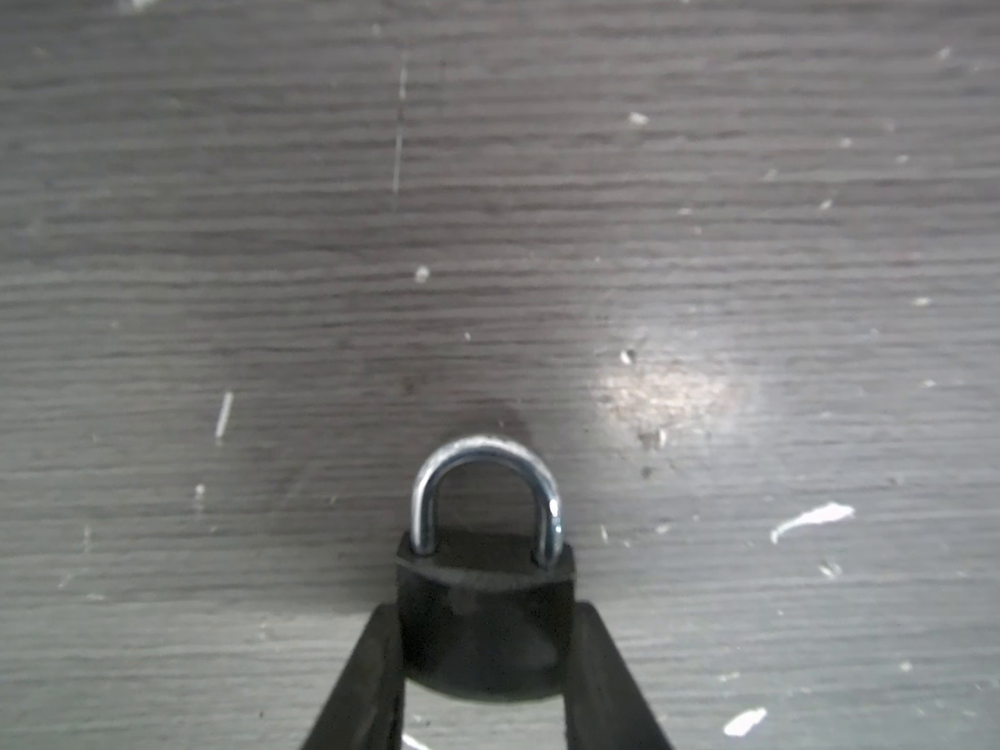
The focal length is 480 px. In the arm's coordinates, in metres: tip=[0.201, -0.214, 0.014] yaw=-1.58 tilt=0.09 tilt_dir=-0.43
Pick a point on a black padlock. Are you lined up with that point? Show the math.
Black padlock: at (484, 588)
Where the gripper would land: (476, 638)
Gap right in the picture ≈ 0.001 m
Gap up in the picture ≈ 0.019 m
Picture right, in the arm's axes = (cos(yaw), sin(yaw)) = (cos(-1.58), sin(-1.58)) = (-0.009, -1.000)
Picture up, in the arm's axes = (-sin(yaw), cos(yaw)) = (1.000, -0.009)
Move = gap right × picture right + gap up × picture up = 0.001 × (-0.009, -1.000) + 0.019 × (1.000, -0.009) = (0.019, -0.001) m
Target = tip + move = (0.201, -0.214) + (0.019, -0.001) = (0.220, -0.215) m
Distance to move = √(0.019² + (-0.001)²) = 0.019 m
Lined up (within 0.02 m)? 0.019 < 0.02, so yes
